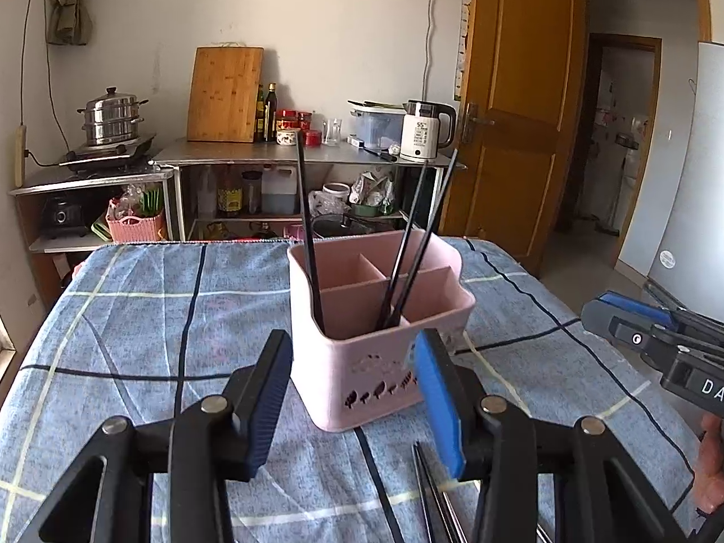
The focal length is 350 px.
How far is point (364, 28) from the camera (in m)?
1.40
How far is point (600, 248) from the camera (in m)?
2.73
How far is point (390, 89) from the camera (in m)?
1.57
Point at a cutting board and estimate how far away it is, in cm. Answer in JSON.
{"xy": [226, 73], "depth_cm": 130.0}
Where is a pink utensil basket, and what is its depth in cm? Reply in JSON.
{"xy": [351, 376], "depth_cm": 25.4}
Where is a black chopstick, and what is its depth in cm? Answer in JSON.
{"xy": [401, 251], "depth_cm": 28.7}
